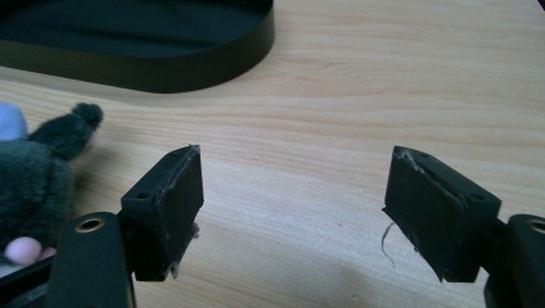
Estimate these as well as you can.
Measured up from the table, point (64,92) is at 0 inches.
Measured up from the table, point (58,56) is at 1 inch.
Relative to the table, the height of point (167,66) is 1 inch.
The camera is 5 inches above the table.
